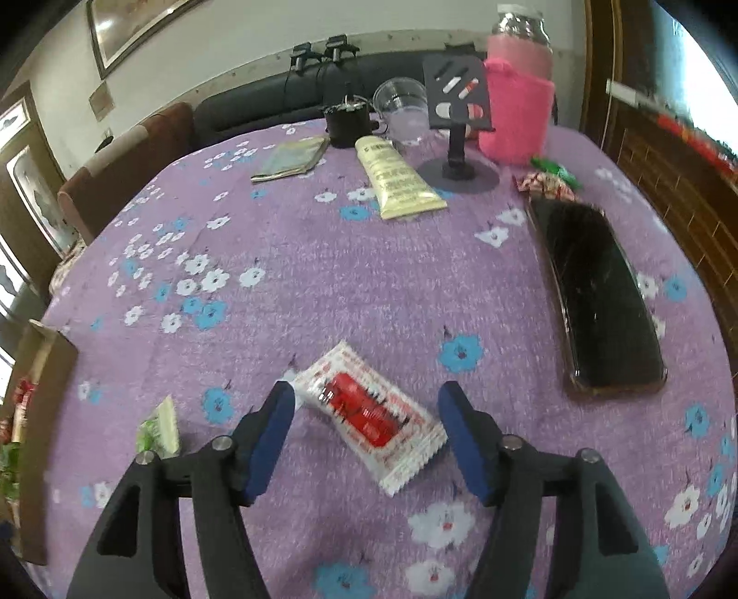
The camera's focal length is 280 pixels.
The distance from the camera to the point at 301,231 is 9 in.
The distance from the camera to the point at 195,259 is 9 in.
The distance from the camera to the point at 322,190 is 10 in.
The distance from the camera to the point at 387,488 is 4 in.
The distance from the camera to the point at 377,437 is 4 in.
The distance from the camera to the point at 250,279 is 8 in.
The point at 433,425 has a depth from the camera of 4 in.
